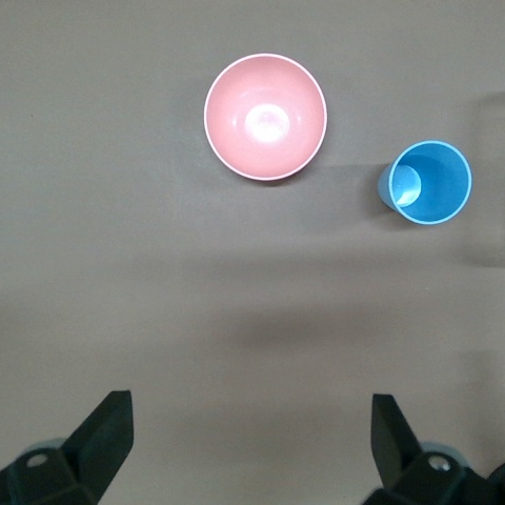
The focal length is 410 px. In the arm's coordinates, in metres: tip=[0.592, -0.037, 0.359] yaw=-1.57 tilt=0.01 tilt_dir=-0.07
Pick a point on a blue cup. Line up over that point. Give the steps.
Blue cup: pixel (425, 184)
Where the gripper would land: (271, 271)
Gap right in the picture: about 0.189 m
Gap up in the picture: about 0.107 m
Picture right, in the arm's axes = (cos(yaw), sin(yaw)) = (cos(-1.57), sin(-1.57)) = (0.001, -1.000)
Picture up, in the arm's axes = (-sin(yaw), cos(yaw)) = (1.000, 0.001)
Move = gap right * picture right + gap up * picture up = 0.189 * (0.001, -1.000) + 0.107 * (1.000, 0.001) = (0.107, -0.189) m
Target = tip + move = (0.592, -0.037) + (0.107, -0.189) = (0.699, -0.226) m
Distance to move = sqrt(0.107^2 + (-0.189)^2) = 0.217 m
Lined up already (within 0.02 m)? 0.217 >= 0.02, so no
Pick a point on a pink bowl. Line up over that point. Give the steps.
Pink bowl: pixel (264, 104)
Where the gripper would land: (271, 271)
Gap right in the picture: about -0.005 m
Gap up in the picture: about 0.203 m
Picture right, in the arm's axes = (cos(yaw), sin(yaw)) = (cos(-1.57), sin(-1.57)) = (0.001, -1.000)
Picture up, in the arm's axes = (-sin(yaw), cos(yaw)) = (1.000, 0.001)
Move = gap right * picture right + gap up * picture up = -0.005 * (0.001, -1.000) + 0.203 * (1.000, 0.001) = (0.203, 0.005) m
Target = tip + move = (0.592, -0.037) + (0.203, 0.005) = (0.795, -0.032) m
Distance to move = sqrt(0.203^2 + 0.005^2) = 0.203 m
Lined up already (within 0.02 m)? 0.203 >= 0.02, so no
